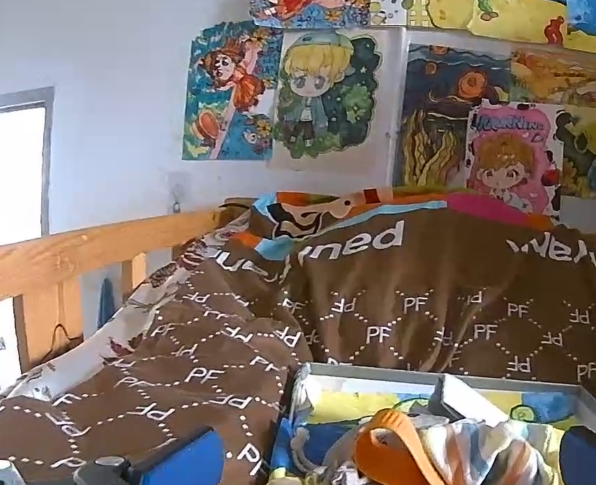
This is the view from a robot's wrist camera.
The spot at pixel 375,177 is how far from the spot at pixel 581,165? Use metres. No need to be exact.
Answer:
roughly 0.52 m
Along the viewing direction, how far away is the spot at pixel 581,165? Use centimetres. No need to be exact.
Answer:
roughly 116 cm
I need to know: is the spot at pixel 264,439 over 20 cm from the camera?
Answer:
yes
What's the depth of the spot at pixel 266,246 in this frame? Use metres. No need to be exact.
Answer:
roughly 1.01 m
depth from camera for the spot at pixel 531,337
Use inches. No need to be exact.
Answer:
roughly 26 in
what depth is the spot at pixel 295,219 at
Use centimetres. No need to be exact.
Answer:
roughly 114 cm
